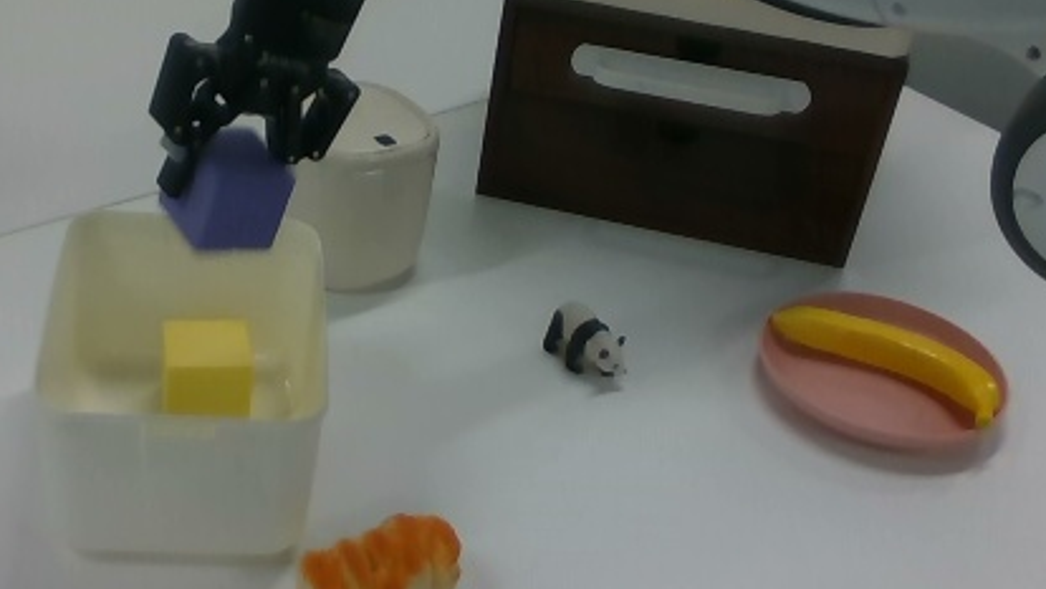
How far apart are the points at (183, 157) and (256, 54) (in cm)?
8.3
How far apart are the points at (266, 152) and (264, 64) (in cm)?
8.4
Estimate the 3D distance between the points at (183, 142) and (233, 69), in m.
0.058
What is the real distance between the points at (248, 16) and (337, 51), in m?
0.060
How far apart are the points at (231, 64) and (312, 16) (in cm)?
6.1
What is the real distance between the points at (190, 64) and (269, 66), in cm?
5.6
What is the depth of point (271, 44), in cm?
94.2
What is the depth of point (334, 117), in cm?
102.2
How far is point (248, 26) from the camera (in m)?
0.945
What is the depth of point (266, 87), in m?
0.968
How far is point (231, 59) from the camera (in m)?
0.953
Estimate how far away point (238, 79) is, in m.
0.964
